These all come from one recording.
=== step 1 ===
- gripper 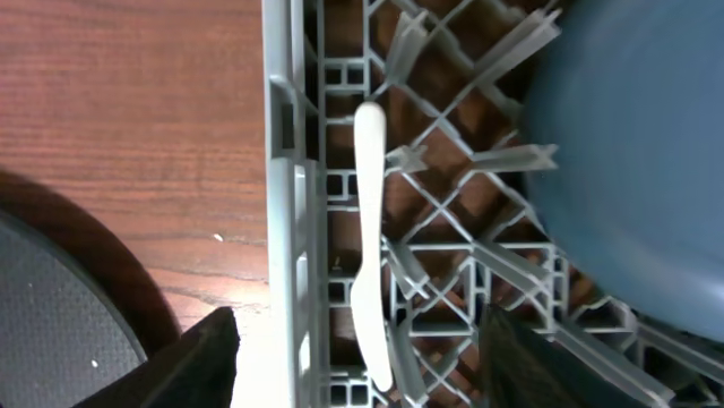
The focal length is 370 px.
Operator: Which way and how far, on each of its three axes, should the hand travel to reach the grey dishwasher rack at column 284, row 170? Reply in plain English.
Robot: Looks like 2.9 cm to the left, 2.3 cm up and 6.2 cm forward.
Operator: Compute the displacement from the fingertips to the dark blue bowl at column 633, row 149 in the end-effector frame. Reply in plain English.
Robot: Go 10.9 cm to the right, 3.1 cm up and 6.8 cm forward.
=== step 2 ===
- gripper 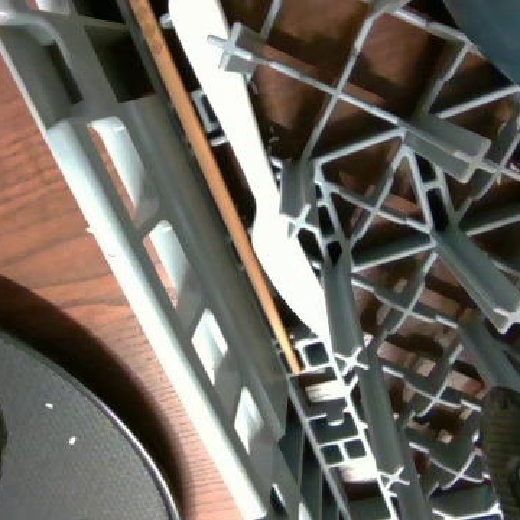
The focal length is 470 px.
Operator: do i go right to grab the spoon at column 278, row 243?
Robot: yes
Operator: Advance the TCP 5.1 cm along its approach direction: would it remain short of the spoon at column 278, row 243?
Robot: yes
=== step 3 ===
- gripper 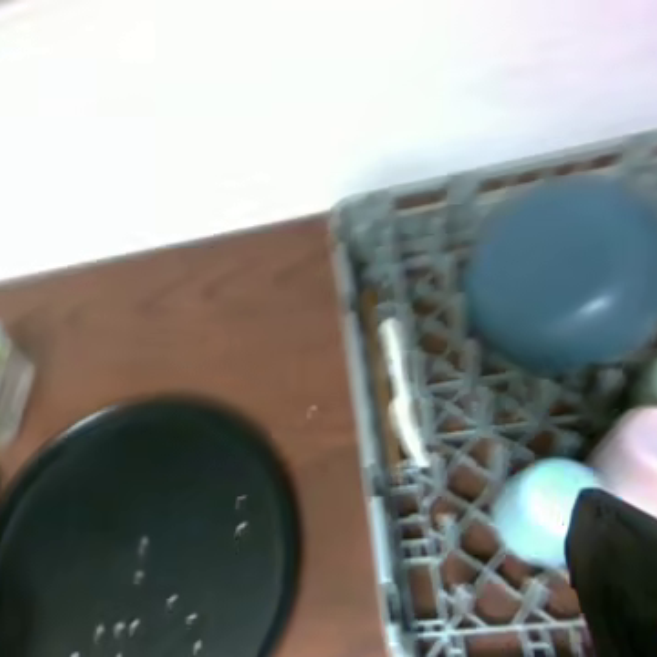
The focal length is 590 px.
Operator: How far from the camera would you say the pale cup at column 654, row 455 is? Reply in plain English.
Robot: Looks like 41.6 cm.
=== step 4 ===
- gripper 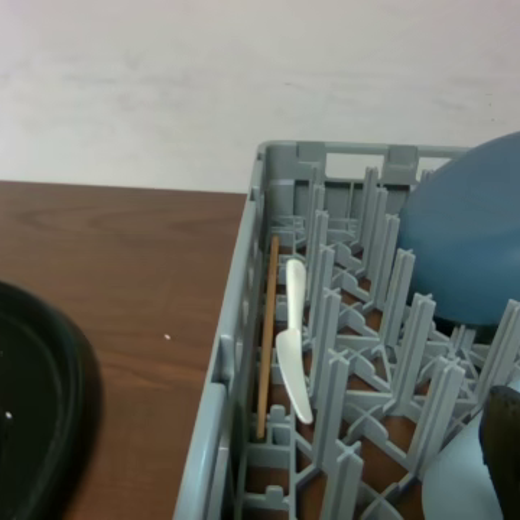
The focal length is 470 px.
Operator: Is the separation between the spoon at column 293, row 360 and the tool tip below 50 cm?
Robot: yes
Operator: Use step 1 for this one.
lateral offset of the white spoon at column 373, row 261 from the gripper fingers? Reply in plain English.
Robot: Approximately 0.8 cm to the right.
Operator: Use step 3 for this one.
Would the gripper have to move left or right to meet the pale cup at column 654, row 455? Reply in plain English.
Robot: I'd say right.
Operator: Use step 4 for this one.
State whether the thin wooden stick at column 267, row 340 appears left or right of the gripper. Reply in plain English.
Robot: Right, I think.
